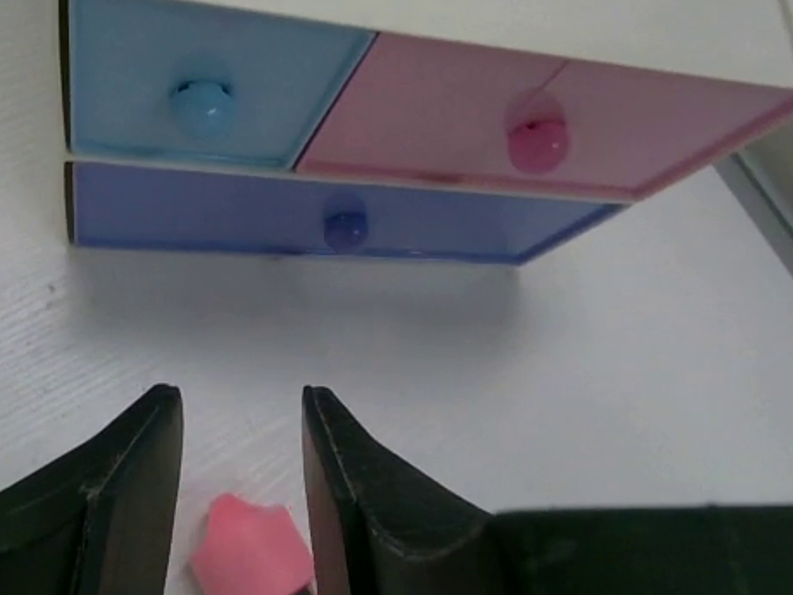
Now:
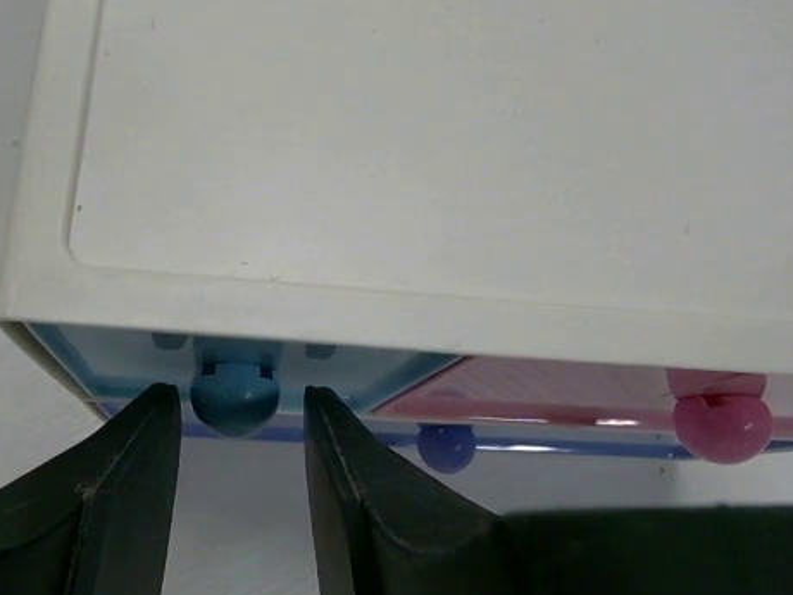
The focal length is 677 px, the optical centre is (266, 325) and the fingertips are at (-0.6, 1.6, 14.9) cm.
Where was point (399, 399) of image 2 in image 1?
[313, 141]
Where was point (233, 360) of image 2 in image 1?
[202, 79]
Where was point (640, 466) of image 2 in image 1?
[491, 274]
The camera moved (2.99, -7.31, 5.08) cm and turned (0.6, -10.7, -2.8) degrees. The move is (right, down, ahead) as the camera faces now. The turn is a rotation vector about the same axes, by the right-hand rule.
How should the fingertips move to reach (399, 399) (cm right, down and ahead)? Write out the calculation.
In image 1: (313, 141)
Lens distortion: small
With the camera's turn undone = (313, 141) rotated by (-0.6, 10.7, 2.8) degrees = (452, 149)
Disparity in y = 149 - 399 = -250 px
Pixels from centre = 149 - 325 = -176 px
Depth = (focal length × move down - pixels from centre × move ahead) / disparity = (677 × (-7.31) - (-176) × 5.08) / (-250) = (-4948.87 - (-894.08)) / (-250) = -4054.79 / (-250) = 16.2 cm
Right of the camera = (x - centre x) × depth / focal length = (399 - 266) × 16.2 / 677 = 3.2 cm
Down from the camera = (y - centre y) × depth / focal length = (399 - 325) × 16.2 / 677 = 1.8 cm
From the fingertips = (right, down, depth) - fingertips = (3.2, 1.8, 16.2) - (-0.6, 1.6, 14.9) = (3.8, 0.2, 1.3) cm
If I closed now, would that point be between the fingertips? maybe
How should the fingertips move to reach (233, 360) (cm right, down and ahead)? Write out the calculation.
In image 1: (202, 79)
Lens distortion: small
With the camera's turn undone = (202, 79) rotated by (-0.6, 10.7, 2.8) degrees = (341, 87)
Disparity in y = 87 - 360 = -273 px
Pixels from centre = 87 - 325 = -238 px
Depth = (focal length × move down - pixels from centre × move ahead) / disparity = (677 × (-7.31) - (-238) × 5.08) / (-273) = (-4948.87 - (-1209.04)) / (-273) = -3739.83 / (-273) = 13.7 cm
Right of the camera = (x - centre x) × depth / focal length = (233 - 266) × 13.7 / 677 = -0.7 cm
Down from the camera = (y - centre y) × depth / focal length = (360 - 325) × 13.7 / 677 = 0.7 cm
From the fingertips = (right, down, depth) - fingertips = (-0.7, 0.7, 13.7) - (-0.6, 1.6, 14.9) = (-0.1, -0.9, -1.2) cm
If I closed now, would that point be between the fingertips? maybe
